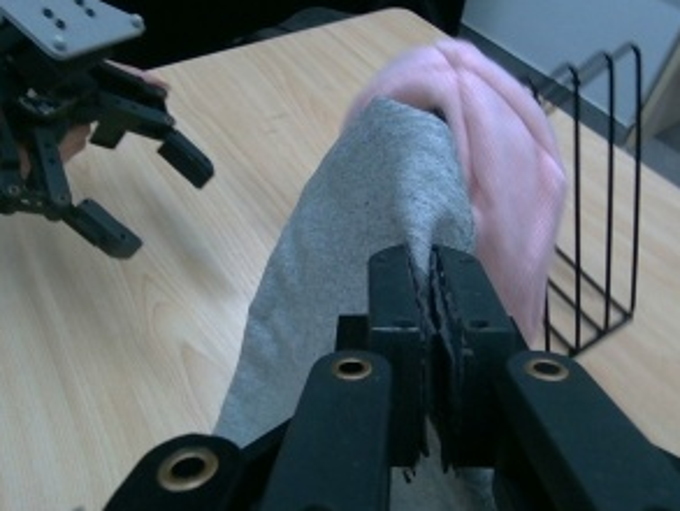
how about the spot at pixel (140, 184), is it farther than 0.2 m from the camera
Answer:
yep
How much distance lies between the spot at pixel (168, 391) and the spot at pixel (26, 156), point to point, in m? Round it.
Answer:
0.16 m
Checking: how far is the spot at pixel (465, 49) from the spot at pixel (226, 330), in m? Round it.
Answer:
0.24 m
